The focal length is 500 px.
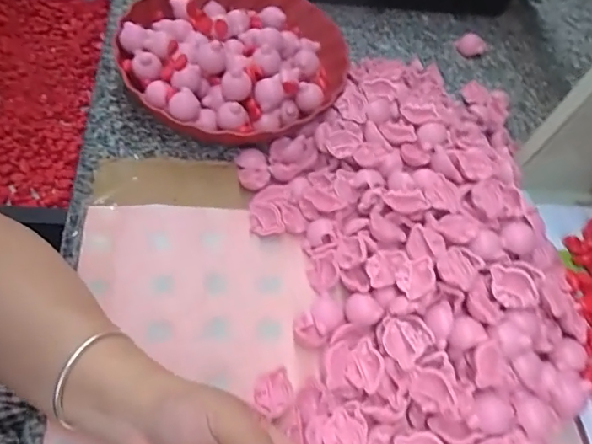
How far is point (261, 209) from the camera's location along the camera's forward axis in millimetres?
437

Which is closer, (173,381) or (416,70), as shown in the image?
(173,381)

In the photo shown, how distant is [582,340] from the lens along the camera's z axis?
16.04 inches

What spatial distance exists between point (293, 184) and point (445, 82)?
27.0 centimetres

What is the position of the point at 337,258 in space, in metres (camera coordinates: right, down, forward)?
(0.034, 0.029, 0.417)

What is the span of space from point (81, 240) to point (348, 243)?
0.223m

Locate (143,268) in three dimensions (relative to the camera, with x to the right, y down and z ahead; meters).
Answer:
(-0.127, 0.038, 0.413)

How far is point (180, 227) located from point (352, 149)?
17.4 centimetres

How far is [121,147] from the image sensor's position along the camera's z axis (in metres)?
0.469

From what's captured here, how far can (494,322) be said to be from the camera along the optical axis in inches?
14.64

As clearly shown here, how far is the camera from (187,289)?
410 millimetres

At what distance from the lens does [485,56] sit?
2.100 feet

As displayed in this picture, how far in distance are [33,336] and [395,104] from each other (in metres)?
0.374

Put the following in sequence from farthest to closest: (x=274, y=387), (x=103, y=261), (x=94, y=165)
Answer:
1. (x=94, y=165)
2. (x=103, y=261)
3. (x=274, y=387)

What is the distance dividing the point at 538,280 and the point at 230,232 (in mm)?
251

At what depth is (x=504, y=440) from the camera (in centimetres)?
35.6

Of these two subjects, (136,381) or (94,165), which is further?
(94,165)

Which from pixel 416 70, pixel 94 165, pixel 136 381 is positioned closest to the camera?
pixel 136 381

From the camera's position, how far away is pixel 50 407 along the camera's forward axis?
32.2 centimetres

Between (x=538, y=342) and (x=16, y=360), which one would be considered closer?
(x=16, y=360)

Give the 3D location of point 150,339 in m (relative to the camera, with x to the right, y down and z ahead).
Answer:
(-0.112, 0.090, 0.383)

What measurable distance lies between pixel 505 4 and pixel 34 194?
0.722 m

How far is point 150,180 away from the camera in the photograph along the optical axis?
446 mm
